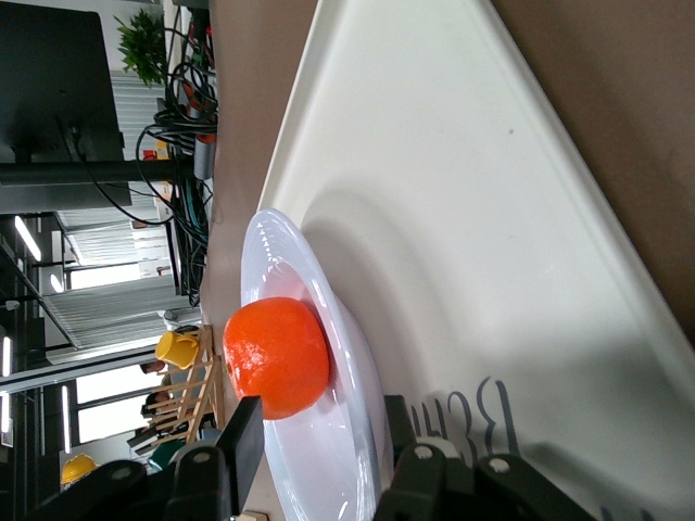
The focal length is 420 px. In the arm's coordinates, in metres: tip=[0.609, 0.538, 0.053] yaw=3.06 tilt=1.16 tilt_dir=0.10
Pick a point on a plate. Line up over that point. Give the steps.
Plate: at (350, 375)
Spot straight below the gripper: (420, 386)
Error right in the picture ≈ 0.003 m
Error up in the picture ≈ 0.016 m
Picture right, in the arm's axes = (cos(yaw), sin(yaw)) = (cos(3.06), sin(3.06)) = (-0.997, 0.082)
Picture up, in the arm's axes = (-sin(yaw), cos(yaw)) = (-0.082, -0.997)
Move = error right × picture right + error up × picture up = 0.003 × (-0.997, 0.082) + 0.016 × (-0.082, -0.997) = (-0.004, -0.016) m
Target = tip + move = (0.609, 0.538) + (-0.004, -0.016) = (0.605, 0.522) m
Distance to move = √((-0.004)² + (-0.016)²) = 0.016 m
Lined up to begin with (within 0.02 m)? 0.016 < 0.02, so yes
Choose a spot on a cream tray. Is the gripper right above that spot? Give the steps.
Cream tray: at (467, 217)
Spot straight below the gripper: (420, 386)
Error right in the picture ≈ 0.023 m
Error up in the picture ≈ 0.078 m
Picture right, in the arm's axes = (cos(yaw), sin(yaw)) = (cos(3.06), sin(3.06)) = (-0.997, 0.082)
Picture up, in the arm's axes = (-sin(yaw), cos(yaw)) = (-0.082, -0.997)
Move = error right × picture right + error up × picture up = 0.023 × (-0.997, 0.082) + 0.078 × (-0.082, -0.997) = (-0.029, -0.076) m
Target = tip + move = (0.609, 0.538) + (-0.029, -0.076) = (0.580, 0.462) m
Distance to move = √((-0.029)² + (-0.076)²) = 0.081 m
Lined up (within 0.02 m)? 0.081 ≥ 0.02, so no
